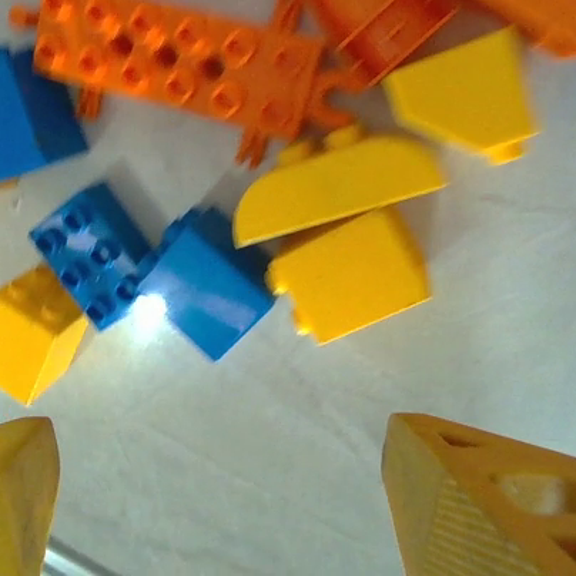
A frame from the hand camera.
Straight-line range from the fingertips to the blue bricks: 9.9 cm.
